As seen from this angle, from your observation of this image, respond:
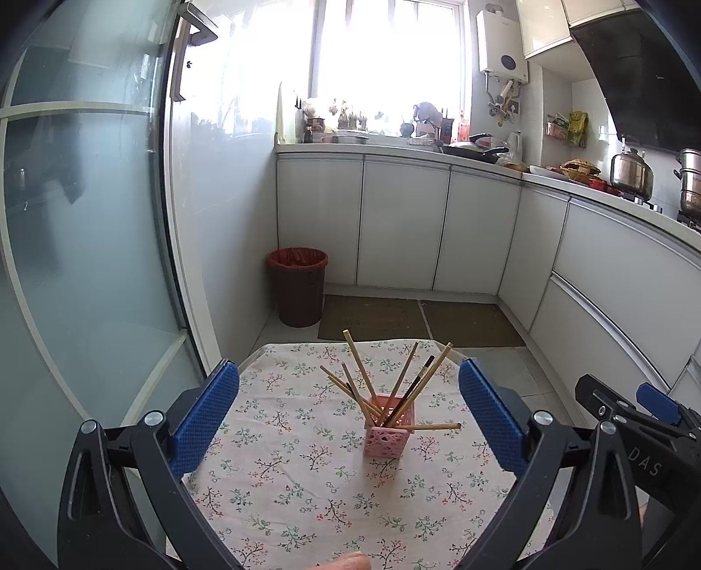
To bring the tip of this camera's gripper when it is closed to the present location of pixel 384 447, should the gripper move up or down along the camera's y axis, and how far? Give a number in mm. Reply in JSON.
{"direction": "down", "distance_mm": 236}

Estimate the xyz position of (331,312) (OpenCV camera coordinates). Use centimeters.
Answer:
(-9.3, 12.4, 131.4)

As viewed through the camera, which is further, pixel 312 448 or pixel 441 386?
pixel 441 386

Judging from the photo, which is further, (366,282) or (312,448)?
(366,282)

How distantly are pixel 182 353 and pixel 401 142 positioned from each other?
1657 millimetres

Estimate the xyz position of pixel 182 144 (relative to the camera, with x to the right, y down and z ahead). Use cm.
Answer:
(-26.4, -22.4, 32.0)

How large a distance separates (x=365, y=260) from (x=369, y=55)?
1.47 m

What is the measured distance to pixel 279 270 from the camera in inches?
41.93

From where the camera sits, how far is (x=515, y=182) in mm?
1096

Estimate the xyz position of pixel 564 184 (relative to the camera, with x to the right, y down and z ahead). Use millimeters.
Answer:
(836, -400, 753)

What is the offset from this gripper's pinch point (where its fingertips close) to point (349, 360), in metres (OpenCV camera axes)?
(-0.002, 0.141, 0.503)

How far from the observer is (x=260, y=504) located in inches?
12.06

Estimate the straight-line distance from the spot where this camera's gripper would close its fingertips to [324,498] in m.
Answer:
0.37

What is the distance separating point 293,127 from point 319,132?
0.994 ft

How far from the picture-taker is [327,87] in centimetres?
147.1

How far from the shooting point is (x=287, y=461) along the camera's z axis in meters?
0.39

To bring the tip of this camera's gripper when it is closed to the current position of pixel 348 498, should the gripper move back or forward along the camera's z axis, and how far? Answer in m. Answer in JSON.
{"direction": "forward", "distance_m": 0.205}

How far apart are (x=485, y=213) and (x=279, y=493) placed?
1.35 metres

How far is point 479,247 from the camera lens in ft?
4.16

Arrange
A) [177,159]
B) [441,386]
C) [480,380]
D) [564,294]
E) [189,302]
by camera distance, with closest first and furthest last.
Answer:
[480,380], [177,159], [189,302], [441,386], [564,294]

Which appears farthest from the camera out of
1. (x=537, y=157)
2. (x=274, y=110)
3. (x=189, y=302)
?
(x=537, y=157)

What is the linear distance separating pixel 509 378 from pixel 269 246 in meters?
1.19

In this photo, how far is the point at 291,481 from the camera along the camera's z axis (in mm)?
357

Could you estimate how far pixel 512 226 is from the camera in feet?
3.93

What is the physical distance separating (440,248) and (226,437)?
1206 mm

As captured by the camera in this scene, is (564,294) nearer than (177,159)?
No

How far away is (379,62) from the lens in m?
1.37
